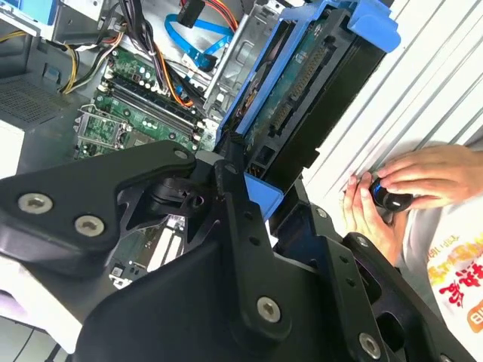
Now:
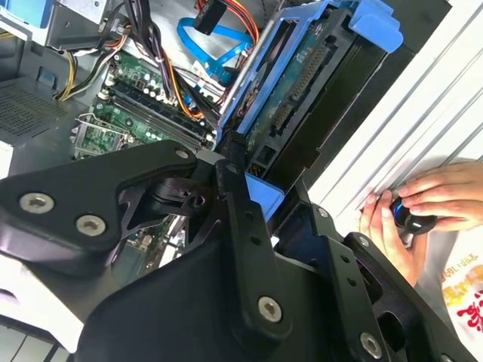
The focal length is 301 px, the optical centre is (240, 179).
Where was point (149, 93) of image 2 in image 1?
[144, 84]
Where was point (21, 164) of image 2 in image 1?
[31, 148]
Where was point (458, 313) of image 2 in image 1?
[440, 291]
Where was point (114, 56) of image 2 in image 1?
[112, 52]
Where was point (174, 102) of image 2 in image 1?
[167, 93]
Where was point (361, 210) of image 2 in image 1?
[344, 192]
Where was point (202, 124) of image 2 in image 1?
[193, 112]
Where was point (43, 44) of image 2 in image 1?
[50, 39]
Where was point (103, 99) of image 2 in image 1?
[102, 91]
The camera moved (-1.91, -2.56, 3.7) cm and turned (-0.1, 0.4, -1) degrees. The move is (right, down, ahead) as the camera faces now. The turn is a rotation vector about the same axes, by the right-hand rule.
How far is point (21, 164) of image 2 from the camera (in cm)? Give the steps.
In image 1: (31, 148)
Lens distortion: small
Corrected for the turn = (31, 148) rotated by (0.1, -0.4, 1) degrees = (28, 144)
Disparity in y = 144 - 164 = -20 px
Pixels from centre = 144 - 179 = -35 px
Depth = (focal length * move down - pixels from centre * move ahead) / disparity = (301 * (-2.56) - (-35) * 3.7) / (-20) = (-770.56 - (-129.5)) / (-20) = -641.06 / (-20) = 32.1 cm
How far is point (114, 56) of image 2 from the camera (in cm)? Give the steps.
In image 1: (112, 52)
Lens distortion: small
Corrected for the turn = (112, 52) rotated by (0.1, -0.4, 1) degrees = (112, 49)
Disparity in y = 49 - 56 = -7 px, too small to triangulate
Depth: about 37.2 cm
